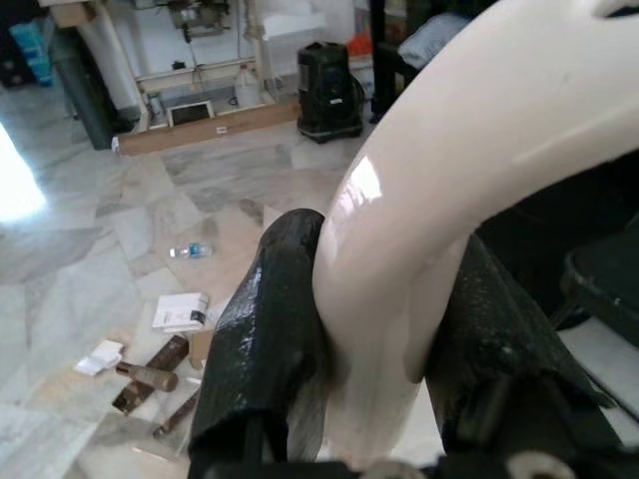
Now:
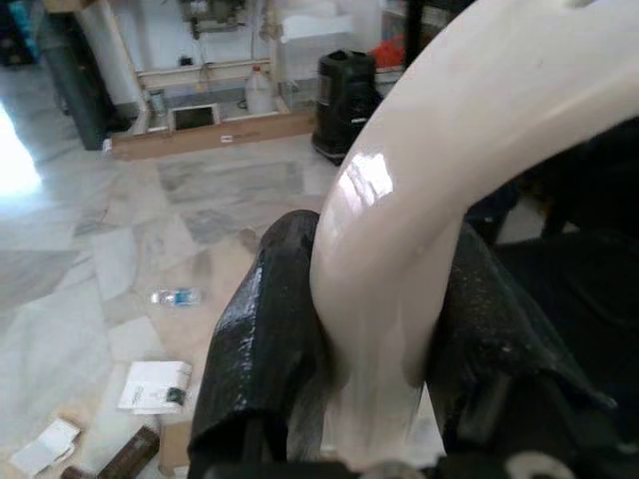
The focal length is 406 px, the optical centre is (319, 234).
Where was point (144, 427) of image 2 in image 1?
[175, 336]
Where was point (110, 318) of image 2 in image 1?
[136, 272]
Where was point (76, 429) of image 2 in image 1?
[120, 345]
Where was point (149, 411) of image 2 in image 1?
[176, 329]
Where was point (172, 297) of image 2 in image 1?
[187, 250]
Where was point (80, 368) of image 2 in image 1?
[117, 307]
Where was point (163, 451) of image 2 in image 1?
[192, 349]
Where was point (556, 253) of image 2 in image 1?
hidden
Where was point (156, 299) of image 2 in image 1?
[173, 253]
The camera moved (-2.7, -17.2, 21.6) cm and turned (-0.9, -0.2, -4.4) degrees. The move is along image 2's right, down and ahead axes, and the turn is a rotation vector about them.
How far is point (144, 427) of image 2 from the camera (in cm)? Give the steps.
Same point in image 1: (175, 336)
Lens distortion: small
Corrected for the turn = (175, 336) rotated by (0.9, 0.2, 4.4) degrees = (170, 318)
Disparity in y = 318 - 427 = -109 px
Pixels from centre = 318 - 234 = 84 px
Depth = (focal length * move down - pixels from centre * move ahead) / disparity = (406 * (-17.2) - 84 * 21.6) / (-109) = (-6983.2 - 1814.4) / (-109) = -8797.6 / (-109) = 80.7 cm
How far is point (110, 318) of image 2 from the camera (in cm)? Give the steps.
Same point in image 1: (136, 272)
Lens distortion: small
Corrected for the turn = (136, 272) rotated by (0.9, 0.2, 4.4) degrees = (136, 251)
Disparity in y = 251 - 318 = -67 px
Pixels from centre = 251 - 234 = 17 px
Depth = (focal length * move down - pixels from centre * move ahead) / disparity = (406 * (-17.2) - 17 * 21.6) / (-67) = (-6983.2 - 367.2) / (-67) = -7350.4 / (-67) = 109.7 cm
